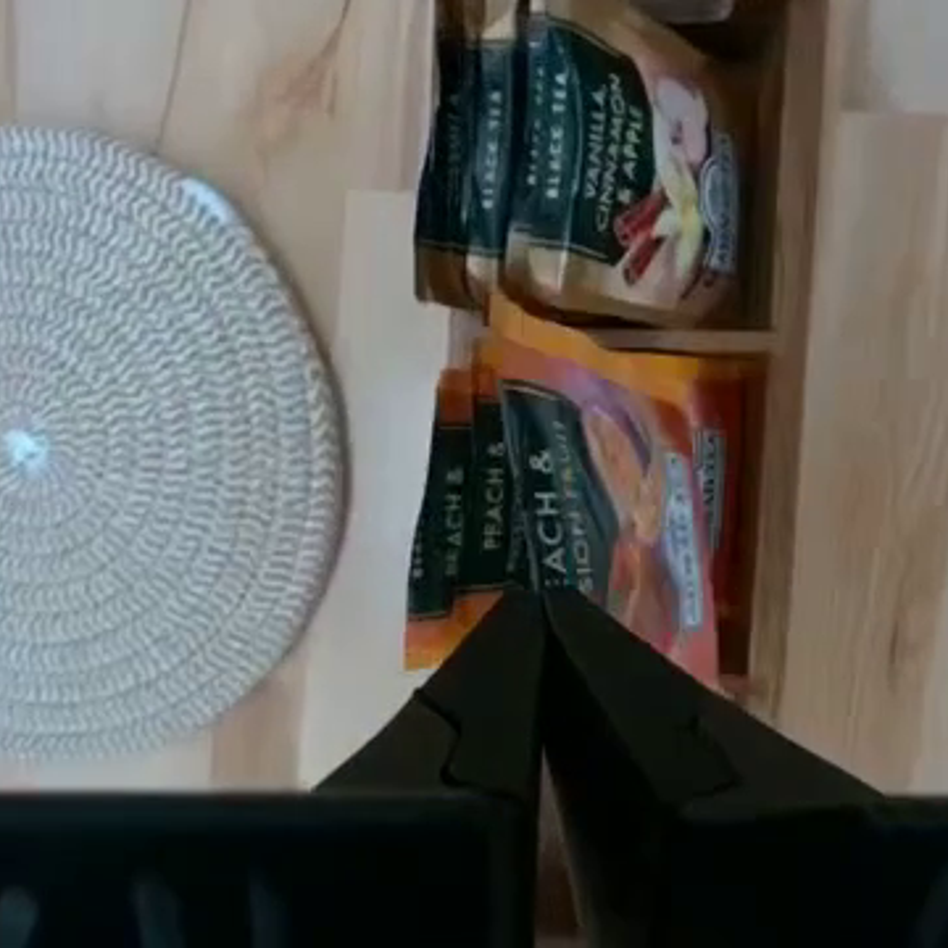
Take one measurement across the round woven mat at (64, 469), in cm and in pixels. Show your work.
Physical span ≈ 19.1 cm
Edge pixels: (48, 757), (84, 132)
Span in the image = √((84 - 48)² + (757 - 132)²) = 626 px
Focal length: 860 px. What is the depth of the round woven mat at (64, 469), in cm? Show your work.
Distance = focal length × physical span / span in the image = 860 × 19.1 / 626 = 26.2 cm
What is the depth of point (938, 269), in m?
0.22
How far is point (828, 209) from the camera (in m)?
0.22
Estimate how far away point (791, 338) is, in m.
0.18
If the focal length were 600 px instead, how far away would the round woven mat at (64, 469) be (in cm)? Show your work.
Distance = focal length × physical span / span in the image = 600 × 19.1 / 626 = 18.3 cm
